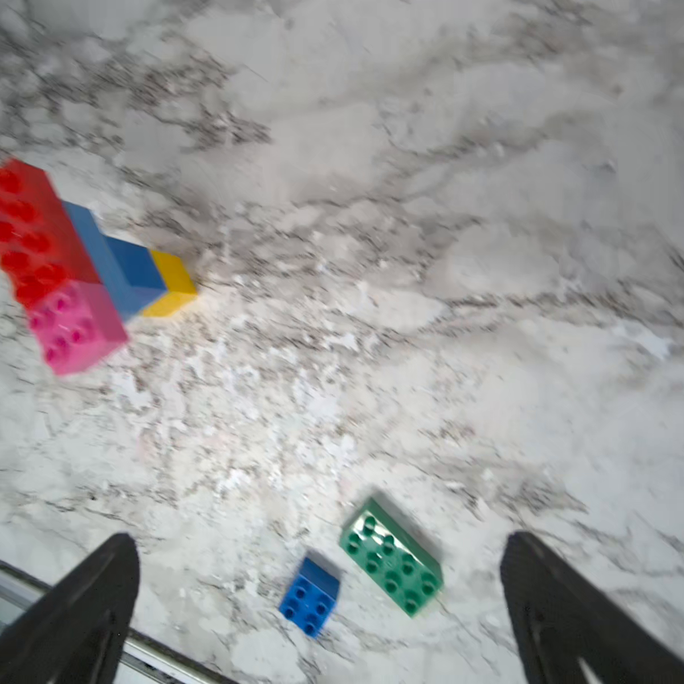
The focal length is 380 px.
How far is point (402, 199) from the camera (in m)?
0.254
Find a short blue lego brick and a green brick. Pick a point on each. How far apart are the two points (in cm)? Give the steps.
Short blue lego brick: at (309, 599), depth: about 25.9 cm
Green brick: at (378, 542), depth: about 24.7 cm
Difference in the image plane: about 6.1 cm
Depth difference = 25.9 - 24.7 = 1.2 cm
Total distance = sqrt(difference in the image plane^2 + depth difference^2) = sqrt(6.1^2 + 1.2^2) = 6.2 cm
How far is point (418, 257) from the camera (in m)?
0.253
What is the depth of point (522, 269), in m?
0.240
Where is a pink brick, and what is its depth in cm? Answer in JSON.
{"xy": [74, 321], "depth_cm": 17.7}
